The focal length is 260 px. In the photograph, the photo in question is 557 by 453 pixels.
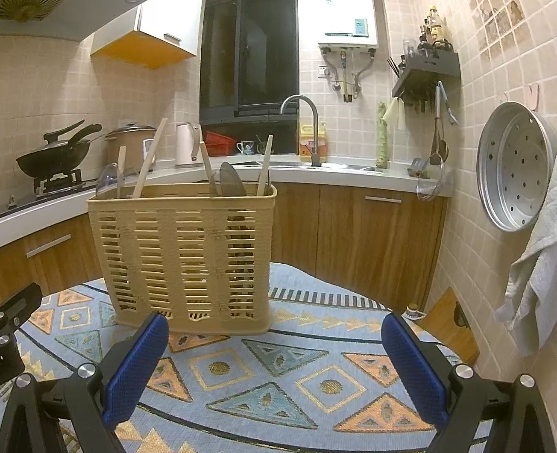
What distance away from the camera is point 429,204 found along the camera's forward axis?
35.16 inches

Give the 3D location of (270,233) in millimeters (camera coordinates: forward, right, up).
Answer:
(232, -7, -6)

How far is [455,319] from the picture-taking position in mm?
629

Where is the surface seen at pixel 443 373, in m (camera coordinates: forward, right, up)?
(0.060, 0.052, -0.044)

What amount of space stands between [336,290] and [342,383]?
0.162 metres

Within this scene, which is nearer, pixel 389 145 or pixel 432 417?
pixel 432 417

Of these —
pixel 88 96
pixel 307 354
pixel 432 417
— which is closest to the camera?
pixel 432 417

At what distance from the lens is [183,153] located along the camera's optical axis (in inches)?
50.11

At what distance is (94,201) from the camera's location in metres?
0.205

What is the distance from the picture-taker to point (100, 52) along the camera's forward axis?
2.946 feet

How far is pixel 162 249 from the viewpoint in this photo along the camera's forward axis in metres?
0.222

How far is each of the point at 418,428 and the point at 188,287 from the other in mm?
245

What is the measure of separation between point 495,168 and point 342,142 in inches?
42.67

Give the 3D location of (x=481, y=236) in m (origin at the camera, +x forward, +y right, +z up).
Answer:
(0.582, 0.573, -0.016)

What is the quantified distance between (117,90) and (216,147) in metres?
0.765

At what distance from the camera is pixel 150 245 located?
8.71 inches

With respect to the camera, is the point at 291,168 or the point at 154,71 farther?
the point at 154,71

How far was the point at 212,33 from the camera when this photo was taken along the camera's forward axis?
1.540 metres

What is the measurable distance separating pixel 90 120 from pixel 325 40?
1.325 metres

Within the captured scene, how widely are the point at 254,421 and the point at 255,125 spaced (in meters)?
1.683

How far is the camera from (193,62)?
4.831 feet

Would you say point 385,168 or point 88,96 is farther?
point 385,168

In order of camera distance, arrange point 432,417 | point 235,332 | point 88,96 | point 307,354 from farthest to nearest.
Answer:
point 88,96 → point 235,332 → point 307,354 → point 432,417
